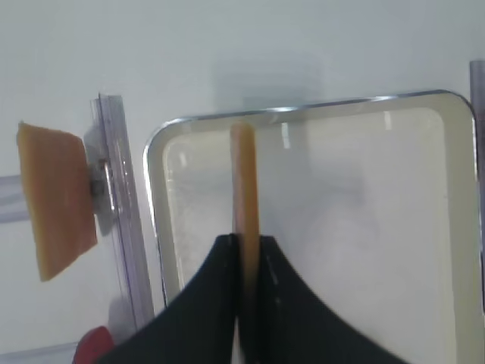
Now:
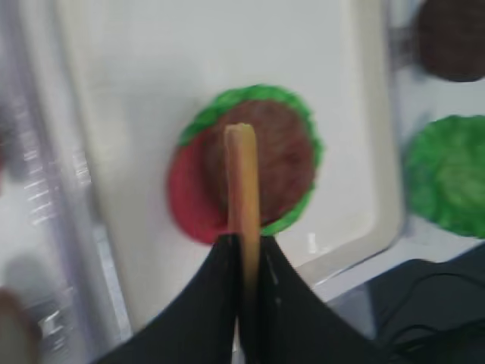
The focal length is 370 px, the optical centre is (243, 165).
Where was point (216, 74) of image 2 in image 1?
hidden
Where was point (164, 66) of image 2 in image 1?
hidden
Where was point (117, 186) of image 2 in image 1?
out of view
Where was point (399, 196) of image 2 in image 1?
out of view
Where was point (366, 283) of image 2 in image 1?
out of view
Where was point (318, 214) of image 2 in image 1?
out of view
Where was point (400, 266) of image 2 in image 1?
out of view
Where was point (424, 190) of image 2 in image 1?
out of view
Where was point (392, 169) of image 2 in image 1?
out of view
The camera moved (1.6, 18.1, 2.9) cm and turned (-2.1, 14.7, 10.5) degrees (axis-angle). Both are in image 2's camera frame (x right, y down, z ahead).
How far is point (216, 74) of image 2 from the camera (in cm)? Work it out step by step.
Same point in image 1: hidden, so can't triangulate
Depth ~ 29.0 cm
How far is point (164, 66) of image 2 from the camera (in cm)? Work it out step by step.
Same point in image 1: hidden, so can't triangulate
Depth ~ 27.7 cm
